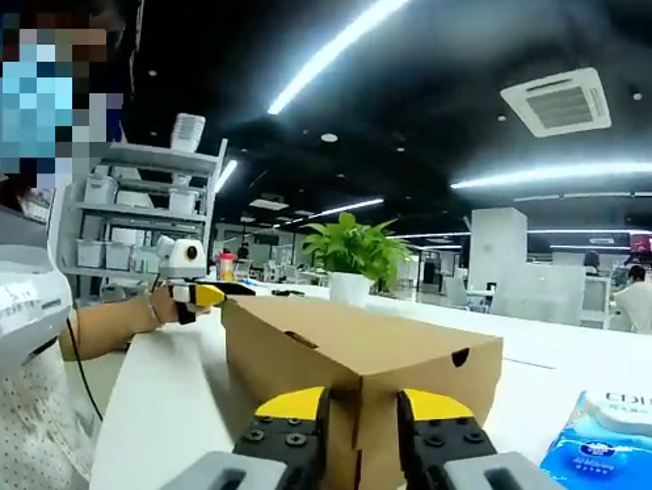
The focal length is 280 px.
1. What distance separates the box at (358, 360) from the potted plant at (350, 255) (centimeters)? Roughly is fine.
75 centimeters
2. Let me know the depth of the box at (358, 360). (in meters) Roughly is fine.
0.14 meters
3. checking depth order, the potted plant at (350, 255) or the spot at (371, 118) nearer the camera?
the potted plant at (350, 255)
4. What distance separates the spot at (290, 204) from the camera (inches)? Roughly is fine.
222 inches
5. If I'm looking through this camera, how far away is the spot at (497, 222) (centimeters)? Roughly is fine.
485 centimeters
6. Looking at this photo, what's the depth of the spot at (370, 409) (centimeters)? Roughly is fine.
12 centimeters
